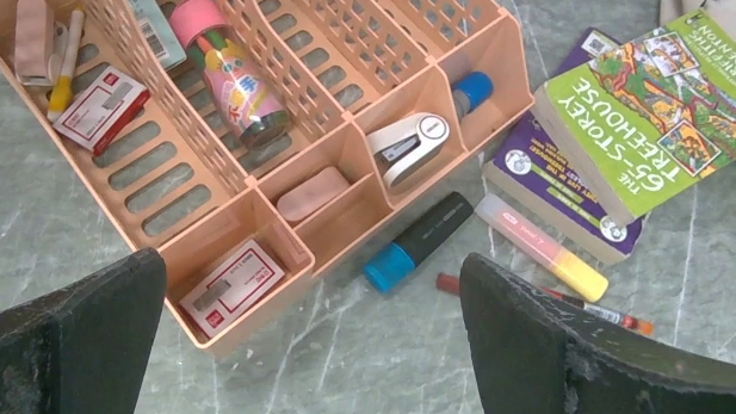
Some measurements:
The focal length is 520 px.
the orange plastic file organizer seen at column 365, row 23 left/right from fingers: 1.2 inches right
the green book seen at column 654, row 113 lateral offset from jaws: 10.8 inches right
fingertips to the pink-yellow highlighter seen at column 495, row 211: 12.0 inches
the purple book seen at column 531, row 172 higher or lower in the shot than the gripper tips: higher
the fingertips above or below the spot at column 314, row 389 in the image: above
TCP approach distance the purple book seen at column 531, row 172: 8.2 inches
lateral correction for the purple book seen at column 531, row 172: 6.7 inches right
